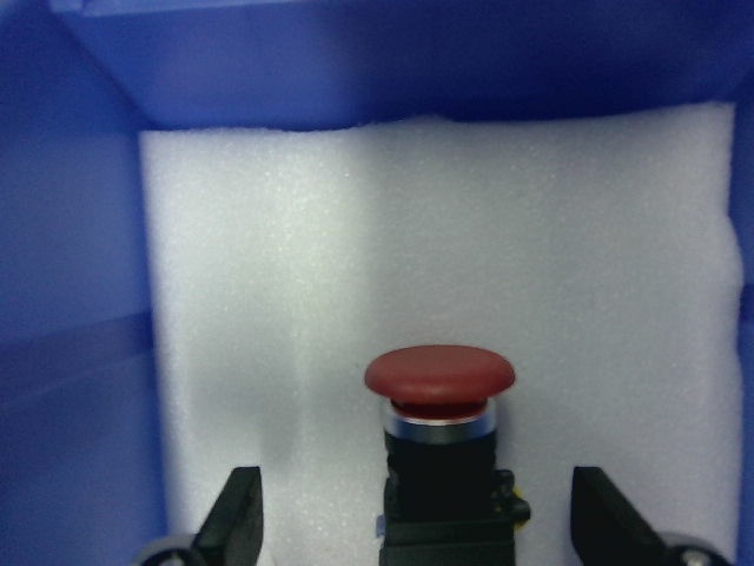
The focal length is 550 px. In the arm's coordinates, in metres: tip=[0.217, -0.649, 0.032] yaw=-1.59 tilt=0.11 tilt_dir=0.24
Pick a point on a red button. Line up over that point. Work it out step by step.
Red button: at (438, 413)
Spot straight below the gripper: (422, 481)
Error right in the image ≈ 0.002 m
Error up in the image ≈ 0.027 m
Image right, in the arm's axes = (cos(yaw), sin(yaw)) = (cos(-1.59), sin(-1.59)) = (-0.019, -1.000)
Image up, in the arm's axes = (-sin(yaw), cos(yaw)) = (1.000, -0.019)
Move = error right × image right + error up × image up = 0.002 × (-0.019, -1.000) + 0.027 × (1.000, -0.019) = (0.027, -0.003) m
Goal = tip + move = (0.217, -0.649) + (0.027, -0.003) = (0.244, -0.652) m
Length of the move = √(0.027² + (-0.003)²) = 0.027 m
Already lined up (within 0.02 m)? 0.027 ≥ 0.02, so no
